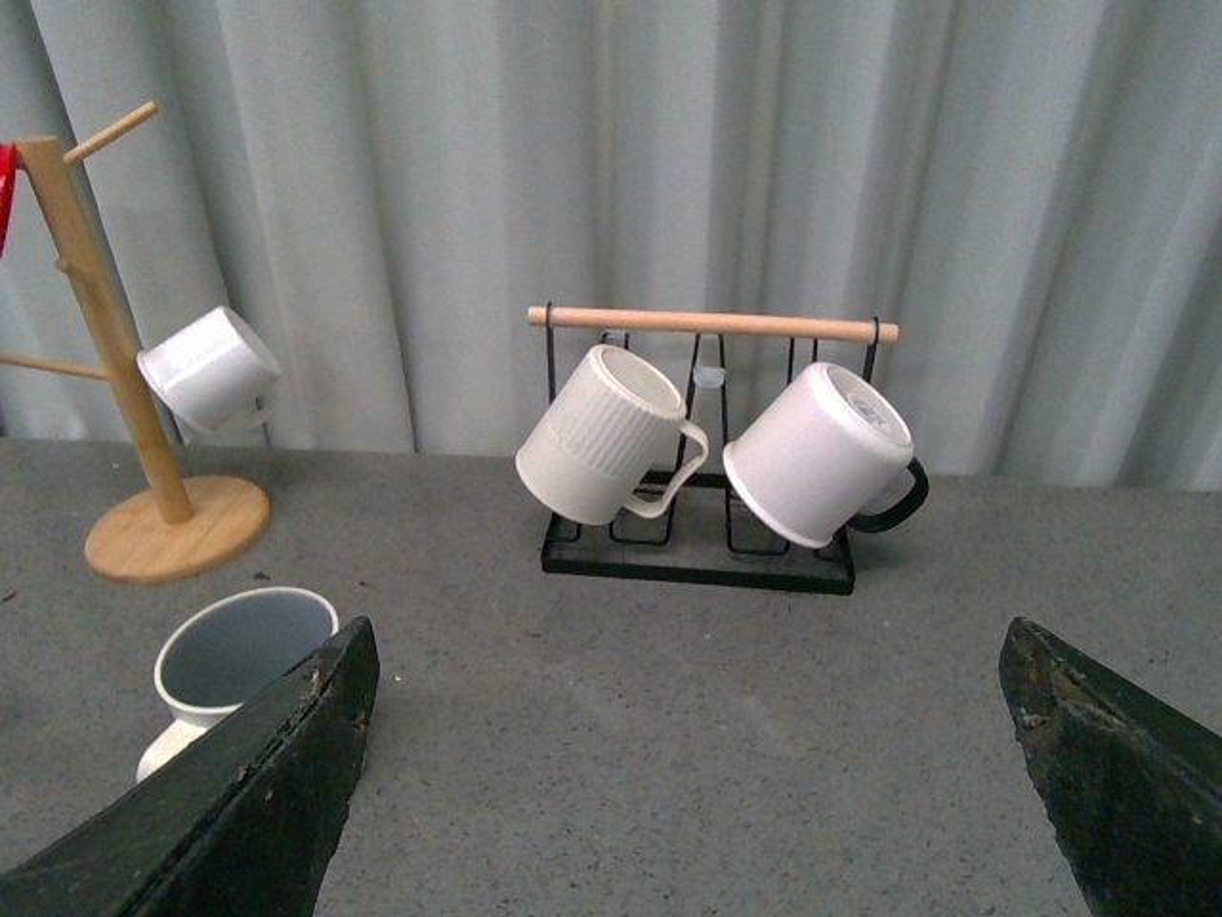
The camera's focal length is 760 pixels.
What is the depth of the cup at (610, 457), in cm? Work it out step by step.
Real span ≈ 11.5 cm
Edges: (567, 518), (666, 378)
Span in the image = √((666 − 567)² + (518 − 378)²) = 171 px
Distance = focal length × real span / span in the image = 760 × 11.5 / 171 = 51.1 cm
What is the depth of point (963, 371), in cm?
65.1
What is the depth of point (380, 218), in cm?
61.1
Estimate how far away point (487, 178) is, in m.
0.57
